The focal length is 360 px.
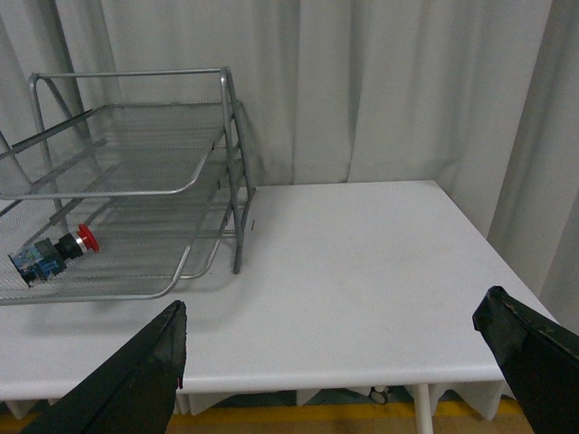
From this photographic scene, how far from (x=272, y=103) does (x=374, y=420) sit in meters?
0.804

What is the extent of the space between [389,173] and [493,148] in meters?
0.200

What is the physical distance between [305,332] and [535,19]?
59.1 centimetres

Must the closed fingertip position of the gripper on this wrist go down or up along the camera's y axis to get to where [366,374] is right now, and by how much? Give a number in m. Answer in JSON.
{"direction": "down", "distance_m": 0.140}

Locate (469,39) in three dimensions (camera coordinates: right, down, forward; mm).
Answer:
(317, -321, 628)

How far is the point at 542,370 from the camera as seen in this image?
0.078 m

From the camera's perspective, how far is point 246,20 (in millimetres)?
593

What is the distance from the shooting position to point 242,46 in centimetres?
61.6

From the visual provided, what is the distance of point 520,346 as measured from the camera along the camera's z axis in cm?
8.4

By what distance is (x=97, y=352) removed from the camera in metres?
0.417

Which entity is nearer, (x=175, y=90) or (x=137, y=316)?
(x=137, y=316)

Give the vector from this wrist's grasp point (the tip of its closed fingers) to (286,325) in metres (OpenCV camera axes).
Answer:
(-0.012, 0.105, 0.342)

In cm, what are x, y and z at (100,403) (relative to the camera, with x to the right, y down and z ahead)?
(-3.4, 3.3, 6.4)

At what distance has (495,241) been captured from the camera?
2.720 feet

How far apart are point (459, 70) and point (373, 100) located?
0.541ft

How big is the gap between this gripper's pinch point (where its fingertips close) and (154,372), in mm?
45

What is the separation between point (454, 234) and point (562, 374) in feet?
1.890

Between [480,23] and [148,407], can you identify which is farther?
[480,23]

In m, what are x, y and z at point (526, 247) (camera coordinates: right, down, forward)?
(0.512, 0.056, 0.772)

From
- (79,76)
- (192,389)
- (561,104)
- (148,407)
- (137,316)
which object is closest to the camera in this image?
(148,407)

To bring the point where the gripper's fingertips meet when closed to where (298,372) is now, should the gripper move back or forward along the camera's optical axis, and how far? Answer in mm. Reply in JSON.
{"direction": "forward", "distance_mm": 285}

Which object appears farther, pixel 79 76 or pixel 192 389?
pixel 79 76

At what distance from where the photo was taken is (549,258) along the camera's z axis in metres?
0.730

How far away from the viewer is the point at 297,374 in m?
0.382

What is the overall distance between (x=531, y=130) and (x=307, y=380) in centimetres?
65.2

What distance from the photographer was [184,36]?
604 millimetres

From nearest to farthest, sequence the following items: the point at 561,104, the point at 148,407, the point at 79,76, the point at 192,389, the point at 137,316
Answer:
the point at 148,407 → the point at 192,389 → the point at 137,316 → the point at 79,76 → the point at 561,104
